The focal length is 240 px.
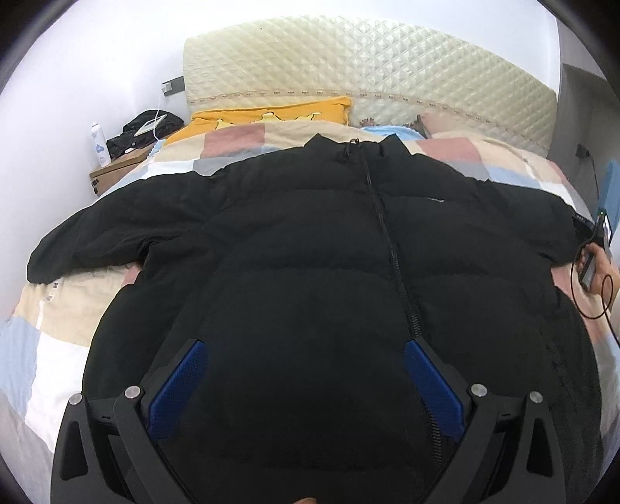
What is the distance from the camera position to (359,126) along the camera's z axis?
0.791 meters

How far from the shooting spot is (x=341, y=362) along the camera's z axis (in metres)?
0.136

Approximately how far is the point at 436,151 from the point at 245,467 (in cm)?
74.4

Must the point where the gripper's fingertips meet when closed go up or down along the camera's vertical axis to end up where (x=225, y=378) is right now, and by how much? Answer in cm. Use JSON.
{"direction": "down", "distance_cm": 2.9}

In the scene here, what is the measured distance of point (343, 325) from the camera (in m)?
0.158

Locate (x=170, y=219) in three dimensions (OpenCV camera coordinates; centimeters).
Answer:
(-18.3, -6.8, 27.6)

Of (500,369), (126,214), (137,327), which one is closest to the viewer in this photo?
(500,369)

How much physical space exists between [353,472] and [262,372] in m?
0.078

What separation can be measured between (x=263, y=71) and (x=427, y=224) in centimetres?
87.5

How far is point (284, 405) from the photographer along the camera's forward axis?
0.379 feet

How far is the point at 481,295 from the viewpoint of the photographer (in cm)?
17.2

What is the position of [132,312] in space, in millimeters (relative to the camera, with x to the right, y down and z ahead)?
(-145, 35, 157)

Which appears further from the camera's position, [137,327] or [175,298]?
[175,298]

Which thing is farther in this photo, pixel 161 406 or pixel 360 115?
pixel 360 115

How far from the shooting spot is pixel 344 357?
13.9 cm

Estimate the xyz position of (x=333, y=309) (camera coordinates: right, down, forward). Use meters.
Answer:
(0.019, 0.028, 0.167)

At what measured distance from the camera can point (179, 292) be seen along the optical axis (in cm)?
17.8

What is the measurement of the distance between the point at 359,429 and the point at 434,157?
655 mm

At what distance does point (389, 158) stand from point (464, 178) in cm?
15.3

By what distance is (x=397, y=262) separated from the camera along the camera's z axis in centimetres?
21.0

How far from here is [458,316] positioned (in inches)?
6.22

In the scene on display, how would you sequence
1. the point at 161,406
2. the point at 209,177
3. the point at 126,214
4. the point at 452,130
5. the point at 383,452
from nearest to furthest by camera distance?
the point at 161,406
the point at 383,452
the point at 126,214
the point at 209,177
the point at 452,130

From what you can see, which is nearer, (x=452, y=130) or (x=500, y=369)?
(x=500, y=369)

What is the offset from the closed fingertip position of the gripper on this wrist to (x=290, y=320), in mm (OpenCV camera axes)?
(-11, -1, 27)

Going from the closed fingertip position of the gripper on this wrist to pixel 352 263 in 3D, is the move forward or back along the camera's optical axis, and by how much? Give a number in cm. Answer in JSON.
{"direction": "forward", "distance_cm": 7.6}

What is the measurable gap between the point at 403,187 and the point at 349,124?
0.642 m

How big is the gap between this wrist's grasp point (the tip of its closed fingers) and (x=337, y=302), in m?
0.049
